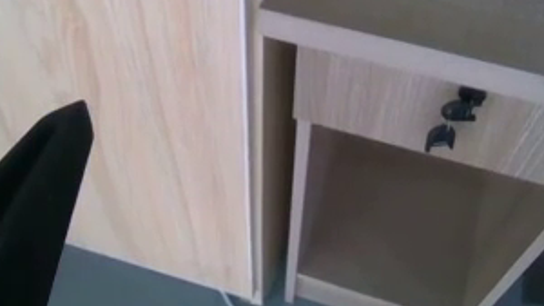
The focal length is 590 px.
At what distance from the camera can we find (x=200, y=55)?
1.707ft

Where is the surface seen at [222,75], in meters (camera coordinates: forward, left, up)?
(0.534, 0.044, 0.069)

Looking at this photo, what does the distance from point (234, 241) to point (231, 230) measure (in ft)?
0.10

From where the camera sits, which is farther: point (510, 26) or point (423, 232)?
point (423, 232)

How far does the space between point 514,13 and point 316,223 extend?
22.99 inches

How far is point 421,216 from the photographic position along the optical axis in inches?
39.69

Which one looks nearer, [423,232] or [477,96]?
[477,96]

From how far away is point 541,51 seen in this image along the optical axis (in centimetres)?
44.5

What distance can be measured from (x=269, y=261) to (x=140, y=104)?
403 mm

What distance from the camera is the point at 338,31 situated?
455 millimetres

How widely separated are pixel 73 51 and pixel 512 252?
22.13 inches

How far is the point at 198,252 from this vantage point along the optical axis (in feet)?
2.89

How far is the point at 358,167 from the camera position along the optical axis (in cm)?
105.5

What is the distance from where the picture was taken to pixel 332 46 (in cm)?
46.8

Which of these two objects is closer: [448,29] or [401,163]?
[448,29]

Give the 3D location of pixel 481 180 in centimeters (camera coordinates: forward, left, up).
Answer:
(104.9, -36.8, -5.0)

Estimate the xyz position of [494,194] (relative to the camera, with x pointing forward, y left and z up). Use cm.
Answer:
(90.0, -33.5, -6.4)

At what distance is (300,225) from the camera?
0.80 metres

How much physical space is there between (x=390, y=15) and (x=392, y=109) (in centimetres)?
9.5

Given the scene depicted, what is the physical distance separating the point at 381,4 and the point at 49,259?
40.4cm

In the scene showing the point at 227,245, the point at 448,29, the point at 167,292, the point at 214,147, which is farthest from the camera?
the point at 167,292

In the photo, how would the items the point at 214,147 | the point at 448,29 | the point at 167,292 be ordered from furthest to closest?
1. the point at 167,292
2. the point at 214,147
3. the point at 448,29

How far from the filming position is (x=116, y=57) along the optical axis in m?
0.56
